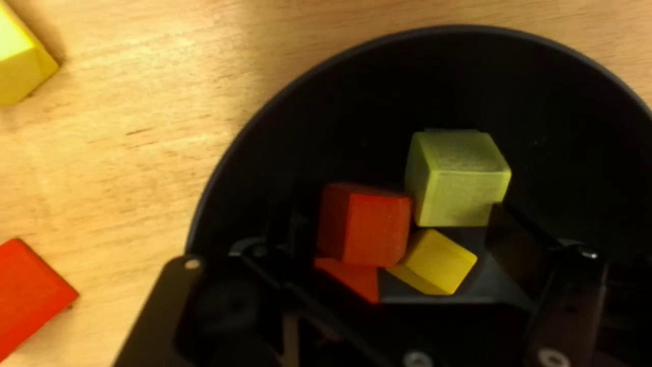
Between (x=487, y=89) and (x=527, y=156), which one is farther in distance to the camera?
(x=527, y=156)

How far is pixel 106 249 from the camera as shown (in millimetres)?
179

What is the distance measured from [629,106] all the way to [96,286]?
228 millimetres

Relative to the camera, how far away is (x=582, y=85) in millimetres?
120

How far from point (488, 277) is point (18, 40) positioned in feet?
0.729

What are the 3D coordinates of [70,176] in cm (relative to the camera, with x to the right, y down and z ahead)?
(-11.8, -0.5, 17.2)

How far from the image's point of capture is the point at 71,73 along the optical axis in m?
0.164

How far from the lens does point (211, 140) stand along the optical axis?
173 mm

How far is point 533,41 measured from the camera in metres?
0.107

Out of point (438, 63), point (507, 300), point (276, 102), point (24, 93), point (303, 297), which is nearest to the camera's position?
point (303, 297)

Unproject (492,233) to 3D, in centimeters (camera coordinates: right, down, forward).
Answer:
(7.0, 2.0, 15.9)

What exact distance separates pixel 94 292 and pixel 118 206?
0.045 meters

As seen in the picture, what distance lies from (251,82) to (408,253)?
105mm

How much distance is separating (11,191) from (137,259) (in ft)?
0.207

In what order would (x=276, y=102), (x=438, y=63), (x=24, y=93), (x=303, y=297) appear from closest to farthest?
(x=303, y=297), (x=276, y=102), (x=438, y=63), (x=24, y=93)

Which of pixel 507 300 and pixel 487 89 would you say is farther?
pixel 507 300

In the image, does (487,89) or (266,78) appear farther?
(266,78)

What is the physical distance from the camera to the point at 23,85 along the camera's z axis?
15.4 centimetres

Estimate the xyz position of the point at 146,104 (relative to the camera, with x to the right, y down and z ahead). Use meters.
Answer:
(-0.081, -0.037, 0.168)

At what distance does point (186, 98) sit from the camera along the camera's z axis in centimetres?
16.9

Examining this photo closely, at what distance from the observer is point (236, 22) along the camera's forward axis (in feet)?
0.540

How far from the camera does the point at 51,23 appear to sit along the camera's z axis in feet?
0.526

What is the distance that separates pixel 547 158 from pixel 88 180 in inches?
8.06
